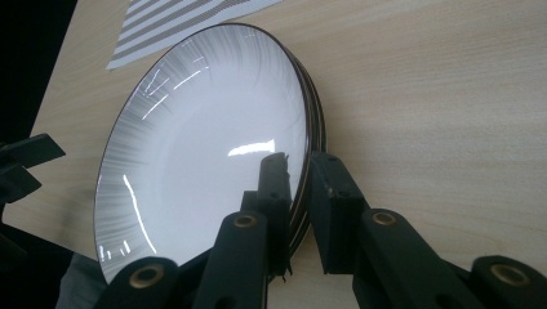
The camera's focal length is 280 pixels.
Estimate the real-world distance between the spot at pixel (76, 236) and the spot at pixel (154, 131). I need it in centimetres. 19.0cm
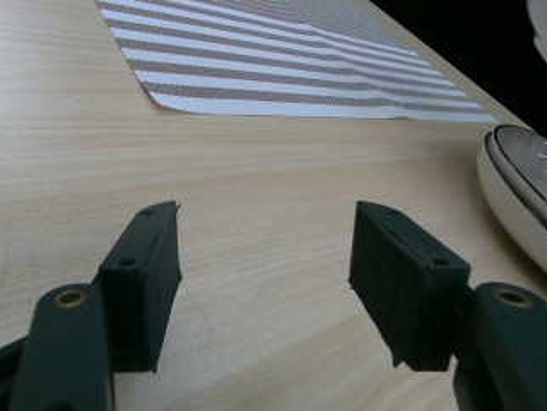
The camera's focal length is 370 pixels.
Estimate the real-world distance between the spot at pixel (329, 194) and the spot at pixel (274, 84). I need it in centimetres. 10.4cm
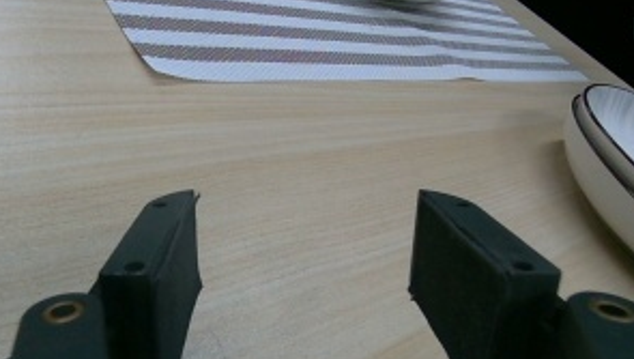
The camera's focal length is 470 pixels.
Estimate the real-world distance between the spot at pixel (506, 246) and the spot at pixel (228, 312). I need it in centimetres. 8.0cm
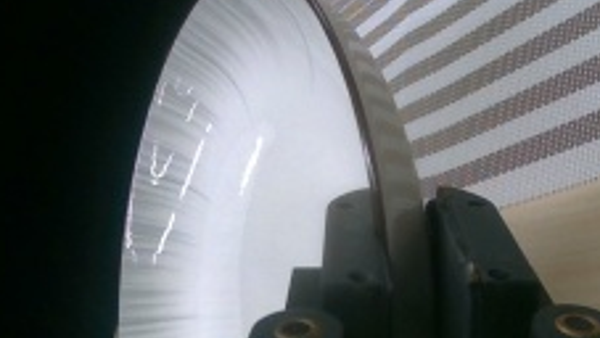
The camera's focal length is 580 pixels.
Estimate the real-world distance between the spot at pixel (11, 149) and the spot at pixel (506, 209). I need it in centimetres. 142.0cm
